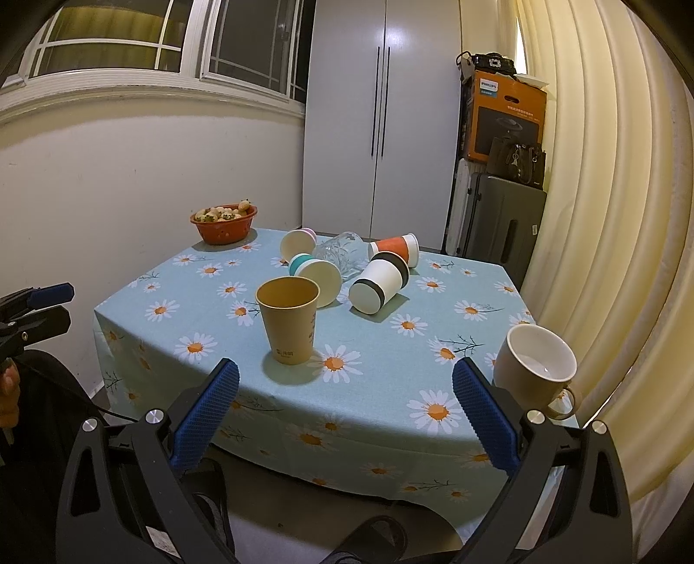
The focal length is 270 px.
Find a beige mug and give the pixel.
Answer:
(536, 369)

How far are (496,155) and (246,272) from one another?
1.254 metres

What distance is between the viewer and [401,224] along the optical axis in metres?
1.741

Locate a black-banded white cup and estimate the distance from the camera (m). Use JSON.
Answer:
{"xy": [378, 286], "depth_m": 0.381}

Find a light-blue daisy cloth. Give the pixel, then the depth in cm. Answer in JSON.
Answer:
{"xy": [391, 360], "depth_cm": 31.8}

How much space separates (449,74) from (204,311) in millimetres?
1809

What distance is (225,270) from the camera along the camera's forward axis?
0.507m

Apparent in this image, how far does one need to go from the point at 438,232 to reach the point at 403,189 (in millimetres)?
372

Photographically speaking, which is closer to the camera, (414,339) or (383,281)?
(414,339)

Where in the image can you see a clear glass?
(341, 252)

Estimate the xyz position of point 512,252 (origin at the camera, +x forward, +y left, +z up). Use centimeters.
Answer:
(112.0, -83.4, 17.5)

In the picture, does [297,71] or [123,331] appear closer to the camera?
[123,331]

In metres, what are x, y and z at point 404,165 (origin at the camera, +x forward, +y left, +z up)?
(1.544, -0.387, 0.783)

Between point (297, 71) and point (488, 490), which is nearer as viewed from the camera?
point (488, 490)

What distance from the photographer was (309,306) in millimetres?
267

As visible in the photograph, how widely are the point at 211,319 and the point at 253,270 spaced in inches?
6.60

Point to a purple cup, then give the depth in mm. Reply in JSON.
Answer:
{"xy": [297, 244], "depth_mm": 522}

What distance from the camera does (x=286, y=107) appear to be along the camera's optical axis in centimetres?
131.1

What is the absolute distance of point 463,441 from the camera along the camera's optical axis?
0.715ft

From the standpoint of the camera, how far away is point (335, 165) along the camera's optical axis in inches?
65.00

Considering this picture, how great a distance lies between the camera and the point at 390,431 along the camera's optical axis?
0.771 ft

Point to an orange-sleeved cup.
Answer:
(395, 248)

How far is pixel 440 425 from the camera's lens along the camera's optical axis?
0.763ft
